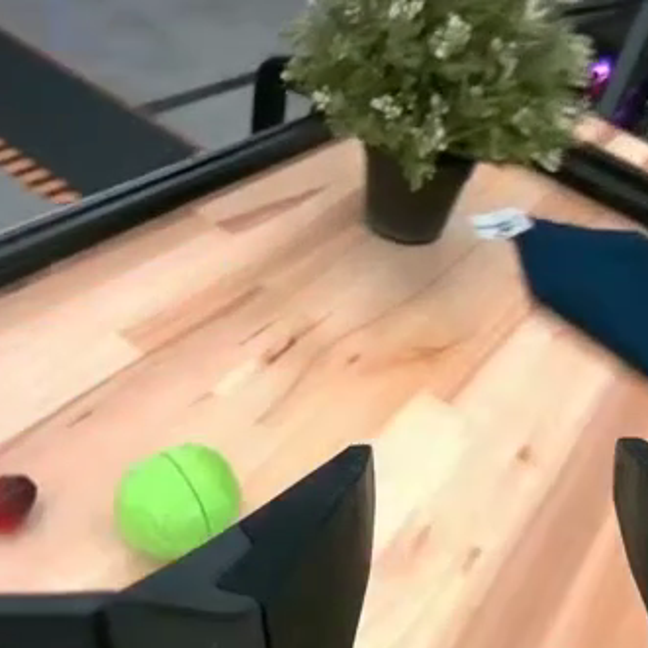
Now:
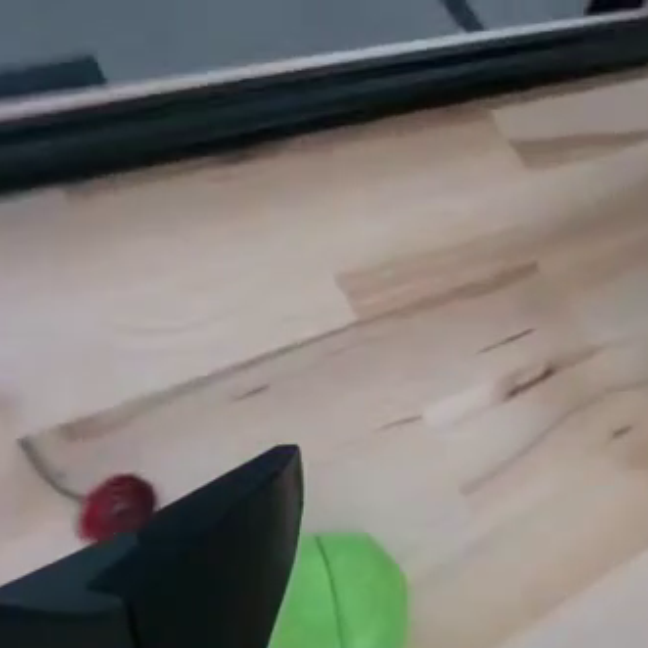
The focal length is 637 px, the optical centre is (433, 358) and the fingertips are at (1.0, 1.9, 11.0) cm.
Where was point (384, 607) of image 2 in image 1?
[224, 483]
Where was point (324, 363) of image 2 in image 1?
[129, 385]
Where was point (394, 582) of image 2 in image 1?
[227, 469]
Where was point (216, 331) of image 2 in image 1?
[39, 391]
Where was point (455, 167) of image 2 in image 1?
[180, 248]
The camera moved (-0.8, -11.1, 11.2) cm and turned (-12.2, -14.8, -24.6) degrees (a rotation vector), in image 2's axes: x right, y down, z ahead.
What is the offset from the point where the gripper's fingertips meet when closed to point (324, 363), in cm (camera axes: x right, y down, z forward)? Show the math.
In image 1: (129, 385)
Lens distortion: small
Without the rotation = (129, 385) rotated by (12.2, 14.8, 24.6) degrees = (345, 165)
Parallax in y = 165 - 363 = -198 px
Pixels from centre = 165 - 358 = -193 px
Depth = (focal length × move down - pixels from centre × move ahead) / parallax = (637 × (-11.1) - (-193) × 11.2) / (-198) = (-7070.7 - (-2161.6)) / (-198) = -4909.1 / (-198) = 24.8 cm
Right of the camera = (x - centre x) × depth / focal length = (324 - 433) × 24.8 / 637 = -4.2 cm
Down from the camera = (y - centre y) × depth / focal length = (363 - 358) × 24.8 / 637 = 0.2 cm
Offset = (right, down, depth) - fingertips = (-4.2, 0.2, 24.8) - (1.0, 1.9, 11.0) = (-5.2, -1.7, 13.8) cm
Between the fingers? no
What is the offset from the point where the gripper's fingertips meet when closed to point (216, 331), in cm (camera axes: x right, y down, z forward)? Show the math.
In image 1: (39, 391)
Lens distortion: small
Without the rotation = (39, 391) rotated by (12.2, 14.8, 24.6) degrees = (273, 139)
Parallax in y = 139 - 331 = -192 px
Pixels from centre = 139 - 358 = -219 px
Depth = (focal length × move down - pixels from centre × move ahead) / parallax = (637 × (-11.1) - (-219) × 11.2) / (-192) = (-7070.7 - (-2452.8)) / (-192) = -4617.9 / (-192) = 24.1 cm
Right of the camera = (x - centre x) × depth / focal length = (216 - 433) × 24.1 / 637 = -8.2 cm
Down from the camera = (y - centre y) × depth / focal length = (331 - 358) × 24.1 / 637 = -1.0 cm
Offset = (right, down, depth) - fingertips = (-8.2, -1.0, 24.1) - (1.0, 1.9, 11.0) = (-9.2, -2.9, 13.1) cm
Between the fingers? no
